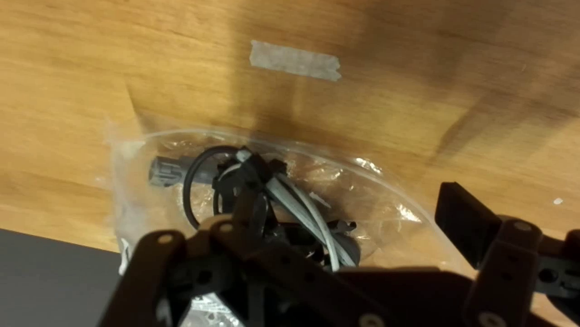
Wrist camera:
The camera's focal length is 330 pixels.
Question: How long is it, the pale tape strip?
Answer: 0.039 metres

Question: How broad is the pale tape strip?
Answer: 0.012 metres

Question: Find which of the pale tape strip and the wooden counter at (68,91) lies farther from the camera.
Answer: the wooden counter

